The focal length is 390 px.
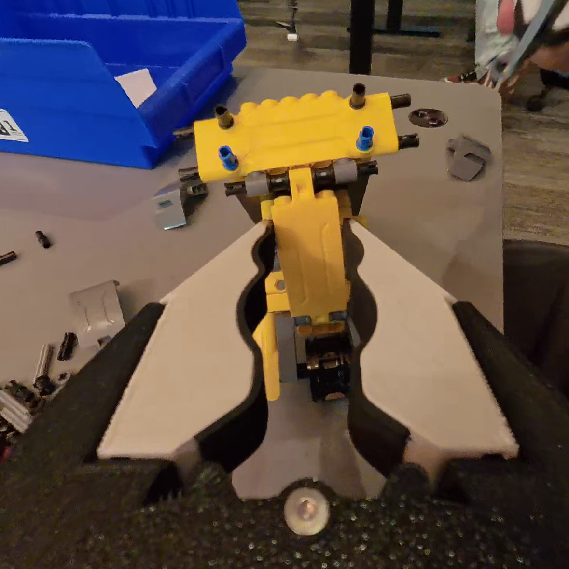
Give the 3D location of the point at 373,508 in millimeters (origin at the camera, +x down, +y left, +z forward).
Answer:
(30, -12, 53)

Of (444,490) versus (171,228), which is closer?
(444,490)

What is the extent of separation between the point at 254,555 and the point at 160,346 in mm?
46

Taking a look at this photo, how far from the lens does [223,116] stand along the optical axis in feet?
0.435

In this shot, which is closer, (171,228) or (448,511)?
(448,511)

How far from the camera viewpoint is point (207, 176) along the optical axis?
5.51 inches

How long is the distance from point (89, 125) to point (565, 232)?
138.0cm

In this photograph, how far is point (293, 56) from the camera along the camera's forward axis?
7.118ft

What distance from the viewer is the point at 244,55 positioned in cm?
222.8

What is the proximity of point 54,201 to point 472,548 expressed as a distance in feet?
1.137

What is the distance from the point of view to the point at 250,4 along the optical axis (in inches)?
110.23

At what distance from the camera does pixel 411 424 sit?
6.7cm

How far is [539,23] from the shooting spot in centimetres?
10.6

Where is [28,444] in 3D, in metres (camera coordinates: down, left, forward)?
(0.026, 0.041, 0.068)

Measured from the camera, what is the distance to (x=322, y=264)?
0.141 m

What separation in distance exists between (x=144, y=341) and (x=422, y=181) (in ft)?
0.848

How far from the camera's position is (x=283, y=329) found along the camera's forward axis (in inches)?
6.90

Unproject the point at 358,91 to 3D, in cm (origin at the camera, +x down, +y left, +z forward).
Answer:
(-6.9, -2.6, 13.3)

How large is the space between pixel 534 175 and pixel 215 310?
1645mm

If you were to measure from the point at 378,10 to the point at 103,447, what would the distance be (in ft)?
10.316
